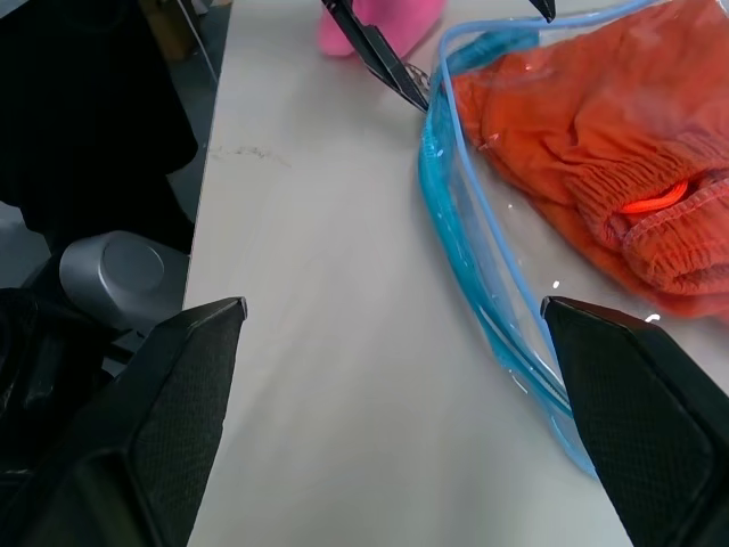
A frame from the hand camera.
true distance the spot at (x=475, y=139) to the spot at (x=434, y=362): 0.120 m
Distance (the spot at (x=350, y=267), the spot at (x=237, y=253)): 0.067 m
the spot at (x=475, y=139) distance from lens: 0.235 m
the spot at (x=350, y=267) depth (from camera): 0.230 m
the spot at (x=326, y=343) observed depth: 0.208 m
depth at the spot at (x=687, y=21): 0.222 m
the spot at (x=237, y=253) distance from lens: 0.251 m
